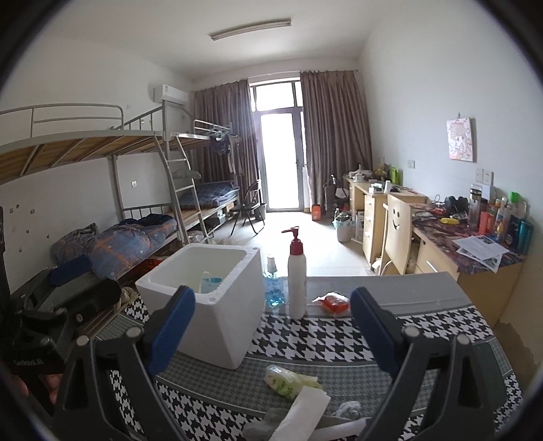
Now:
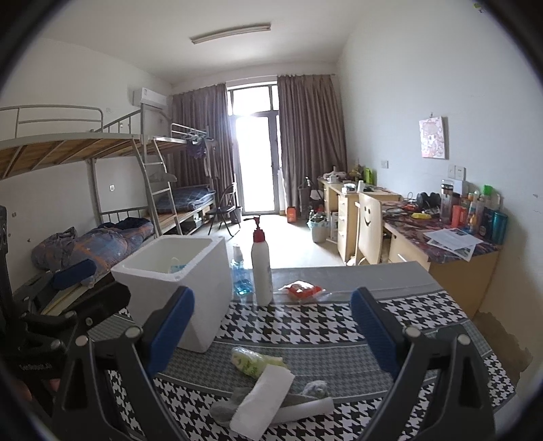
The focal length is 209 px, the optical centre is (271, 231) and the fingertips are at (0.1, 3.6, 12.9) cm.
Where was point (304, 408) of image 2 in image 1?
[338, 429]
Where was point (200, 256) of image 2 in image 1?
[235, 272]
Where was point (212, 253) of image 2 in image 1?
[248, 268]
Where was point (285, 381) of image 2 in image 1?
[321, 403]
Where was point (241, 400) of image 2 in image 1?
[277, 423]
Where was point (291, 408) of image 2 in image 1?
[325, 430]
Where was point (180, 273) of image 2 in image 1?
[215, 294]
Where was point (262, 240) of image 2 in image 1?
[300, 253]
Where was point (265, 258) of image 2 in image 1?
[302, 271]
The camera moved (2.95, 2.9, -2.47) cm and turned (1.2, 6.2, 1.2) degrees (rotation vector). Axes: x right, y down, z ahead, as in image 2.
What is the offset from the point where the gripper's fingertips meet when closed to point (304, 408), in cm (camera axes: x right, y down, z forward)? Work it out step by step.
Same point in image 1: (338, 429)
Lens distortion: too large to triangulate
Depth by eye ≈ 18.2 cm
Right of the camera ≈ 4.0 cm
Down from the camera ≈ 21.5 cm
Offset = (right, down, depth) - fingertips = (4.0, 21.5, 18.2) - (0.1, 3.6, 12.9) = (3.9, 17.9, 5.3) cm
Between the fingers? no
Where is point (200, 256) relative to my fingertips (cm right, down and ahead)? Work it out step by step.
Same point in image 1: (235, 272)
Lens distortion: small
With the camera's turn undone = (235, 272) rotated by (-1.2, -6.2, -1.2) degrees = (212, 279)
Disparity in y = 279 - 256 = 23 px
Pixels from centre = 279 - 231 = 48 px
Depth = (focal length × move down - pixels from centre × move ahead) / disparity = (209 × 2.9 - 48 × (-2.47)) / 23 = (606.1 - (-118.56)) / 23 = 724.66 / 23 = 31.5 cm
Right of the camera ≈ -11.2 cm
Down from the camera ≈ 3.9 cm
Offset = (right, down, depth) - fingertips = (-11.2, 3.9, 31.5) - (0.1, 3.6, 12.9) = (-11.3, 0.3, 18.6) cm
Between the fingers? no
